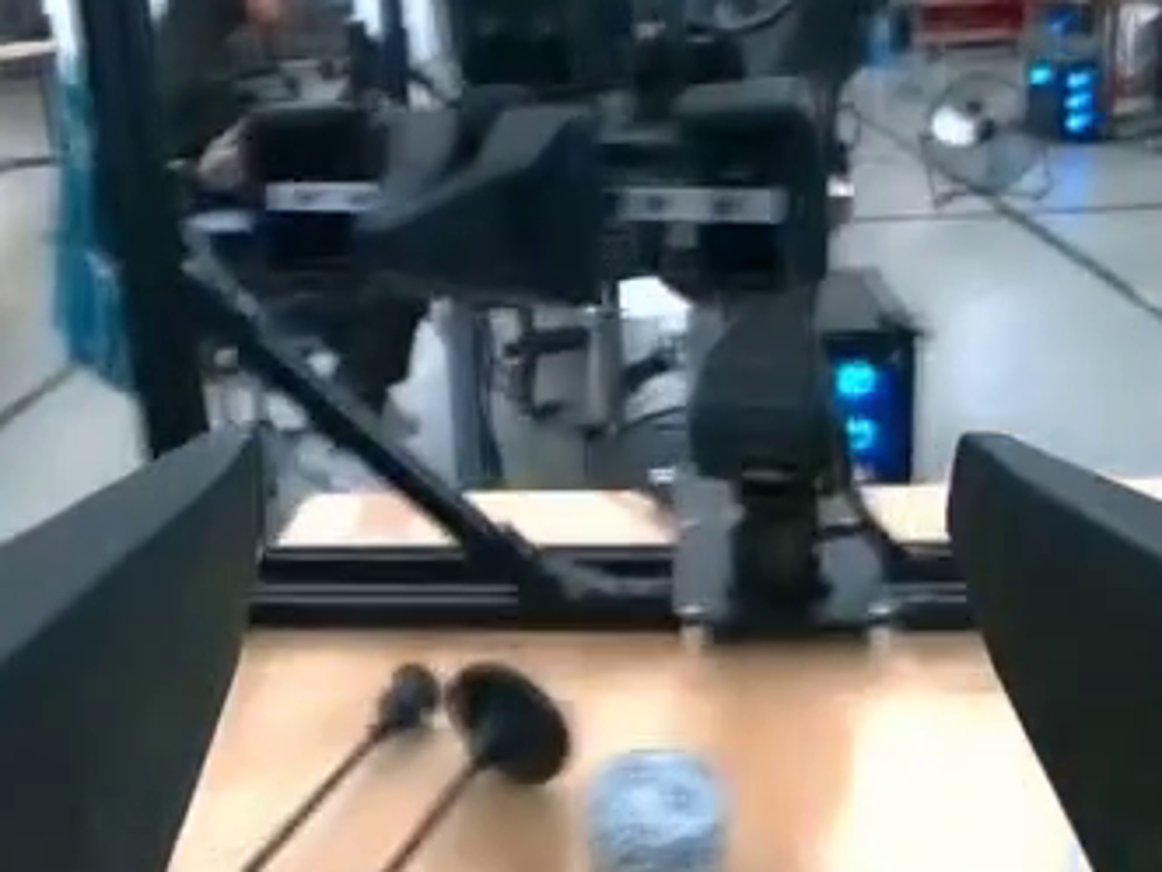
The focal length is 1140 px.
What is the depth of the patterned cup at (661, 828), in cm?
48.0
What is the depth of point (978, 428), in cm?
283.0
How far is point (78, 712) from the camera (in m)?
0.071
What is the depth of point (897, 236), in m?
4.561
